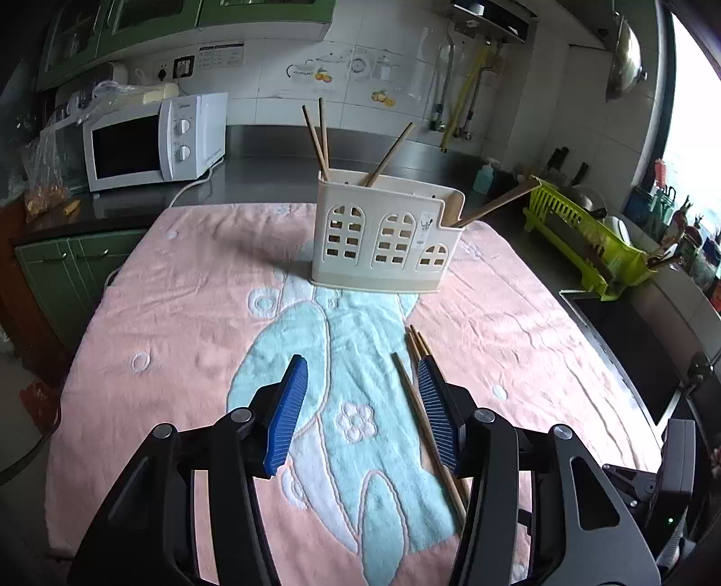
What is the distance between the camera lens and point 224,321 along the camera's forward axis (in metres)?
0.292

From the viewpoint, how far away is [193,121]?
0.513m

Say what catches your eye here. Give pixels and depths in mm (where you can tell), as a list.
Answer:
- cream utensil holder (383, 244): 339 mm
- green dish rack (586, 244): 563 mm
- dark sink (631, 352)
- white microwave (149, 140): 498 mm

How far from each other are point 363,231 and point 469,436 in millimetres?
283

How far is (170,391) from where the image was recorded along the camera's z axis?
0.686ft

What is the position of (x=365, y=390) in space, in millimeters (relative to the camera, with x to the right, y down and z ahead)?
(2, 98, 264)

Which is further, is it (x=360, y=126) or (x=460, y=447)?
(x=360, y=126)

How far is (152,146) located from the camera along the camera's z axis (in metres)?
0.512

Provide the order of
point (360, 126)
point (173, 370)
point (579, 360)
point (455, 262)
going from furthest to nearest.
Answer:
point (360, 126)
point (455, 262)
point (579, 360)
point (173, 370)

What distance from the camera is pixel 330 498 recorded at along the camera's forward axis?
0.583 ft

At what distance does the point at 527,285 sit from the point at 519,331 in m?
0.159

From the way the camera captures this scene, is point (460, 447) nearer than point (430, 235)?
Yes

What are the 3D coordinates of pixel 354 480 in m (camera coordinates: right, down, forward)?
(-0.007, 0.158, 0.194)

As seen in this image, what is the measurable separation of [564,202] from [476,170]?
22.64 inches

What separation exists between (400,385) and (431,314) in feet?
0.407

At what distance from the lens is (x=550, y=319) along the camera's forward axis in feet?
1.349

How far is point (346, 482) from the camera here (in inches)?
7.52

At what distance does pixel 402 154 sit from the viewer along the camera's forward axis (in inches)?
41.17
